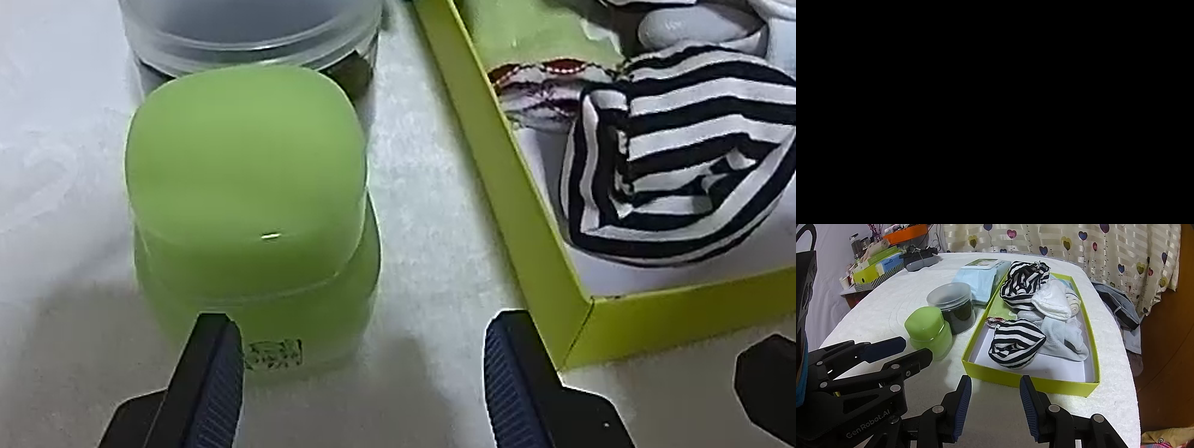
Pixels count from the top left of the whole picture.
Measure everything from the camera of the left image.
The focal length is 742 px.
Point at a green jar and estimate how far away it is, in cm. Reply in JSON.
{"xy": [250, 192], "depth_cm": 13.6}
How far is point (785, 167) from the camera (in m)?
0.171
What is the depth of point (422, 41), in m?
0.257
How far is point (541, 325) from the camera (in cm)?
17.6
